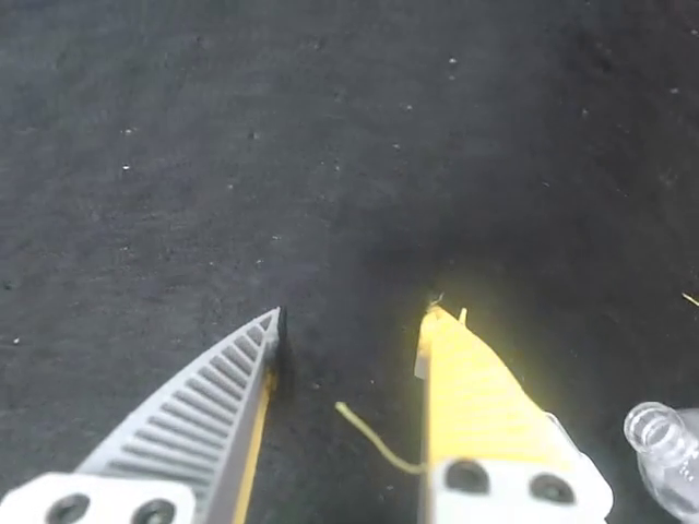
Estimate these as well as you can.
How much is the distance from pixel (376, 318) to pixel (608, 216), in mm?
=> It comes to 85 mm.
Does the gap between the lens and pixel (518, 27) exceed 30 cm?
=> no
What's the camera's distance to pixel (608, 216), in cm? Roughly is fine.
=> Looks like 17 cm.
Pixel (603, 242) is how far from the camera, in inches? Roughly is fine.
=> 7 in from the camera.
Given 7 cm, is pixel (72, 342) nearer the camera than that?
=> no
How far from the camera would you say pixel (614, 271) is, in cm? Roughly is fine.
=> About 17 cm from the camera.
